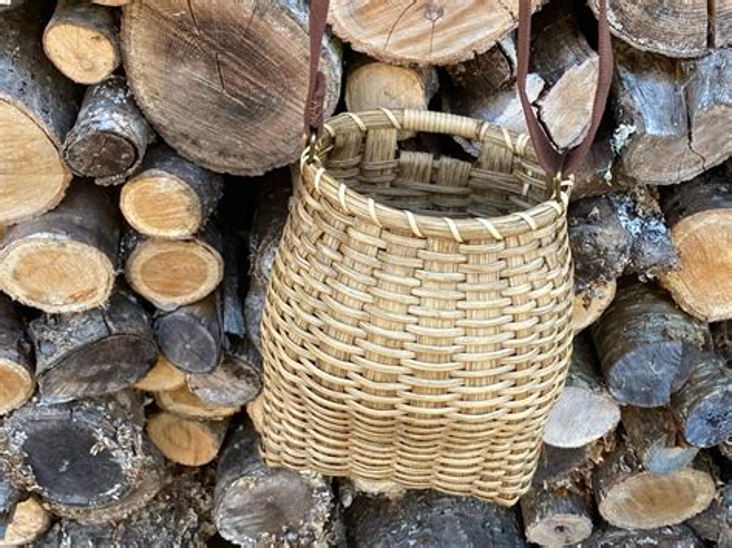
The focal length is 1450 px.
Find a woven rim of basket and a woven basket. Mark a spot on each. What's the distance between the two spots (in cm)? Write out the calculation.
Woven rim of basket: at (436, 223), depth ~ 94.6 cm
Woven basket: at (419, 311), depth ~ 95.9 cm
Offset in the image plane ~ 5.9 cm
Depth offset = 95.9 - 94.6 = 1.3 cm
Straight-line distance = sqrt(offset in the image plane**2 + depth offset**2) = sqrt(5.9**2 + 1.3**2) = 6.0 cm
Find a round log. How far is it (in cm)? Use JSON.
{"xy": [93, 349], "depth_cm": 118.7}
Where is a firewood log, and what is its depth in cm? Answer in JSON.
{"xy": [646, 345], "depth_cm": 120.8}
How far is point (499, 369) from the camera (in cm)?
97.5
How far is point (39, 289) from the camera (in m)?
1.159
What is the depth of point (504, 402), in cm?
98.8
